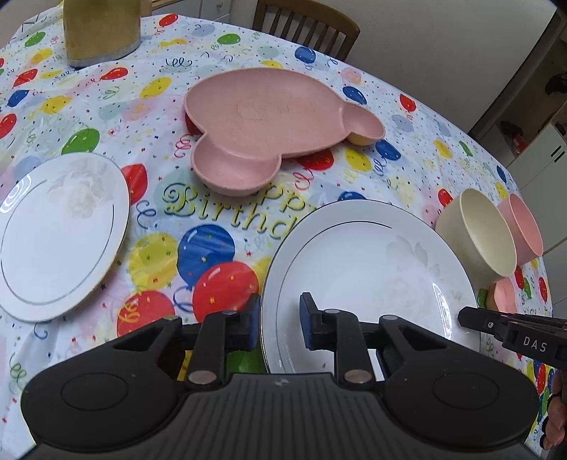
Query: How much more remote from the camera is the surface at (458, 120) than the surface at (223, 11)? Answer in m. Leave out the unit.
Result: 0.242
Query: Give me the direct distance from the surface at (342, 68) to the surface at (188, 76). Answer in m. Leave out the unit.
Result: 0.279
Query: depth from camera for the surface at (164, 343)
Answer in m. Leave out the unit.
Result: 0.074
Query: Report the point-to-point distance between the surface at (331, 93) and the surface at (185, 185). Answer in m. Leave out the unit.
Result: 0.223
Query: Compare the depth of the surface at (185, 185) and the surface at (188, 76). Which is farther?
Result: surface at (188, 76)
Query: Depth to the surface at (331, 93), please. Answer in m. Leave out the unit.
Result: 0.303
Query: Find out if the surface at (342, 68) is farther than 0.28 m from the camera
Return a boolean.
Result: True
Query: How far are the surface at (164, 343) and the surface at (458, 120) from each other? Answer in m. Leave out the unit.
Result: 1.426
